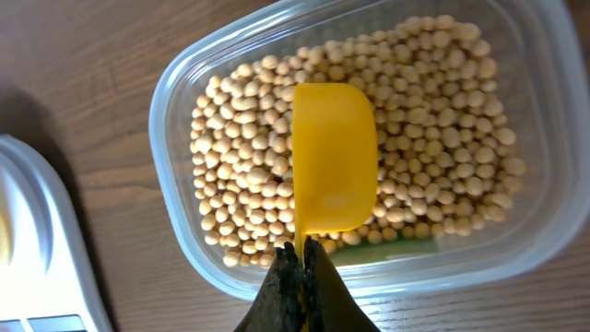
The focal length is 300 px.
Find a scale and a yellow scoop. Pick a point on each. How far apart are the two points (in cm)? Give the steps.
Scale: pixel (50, 298), depth ≈ 24.5 cm
Yellow scoop: pixel (335, 135), depth ≈ 10.4 cm
Difference in the image plane ≈ 24.7 cm
Depth difference = 24.5 - 10.4 = 14.1 cm
Distance = √(difference in the image plane² + depth difference²) = √(24.7² + 14.1²) = 28.4 cm
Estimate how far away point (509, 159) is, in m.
0.12
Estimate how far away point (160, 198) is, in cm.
23.0
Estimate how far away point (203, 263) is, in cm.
13.6
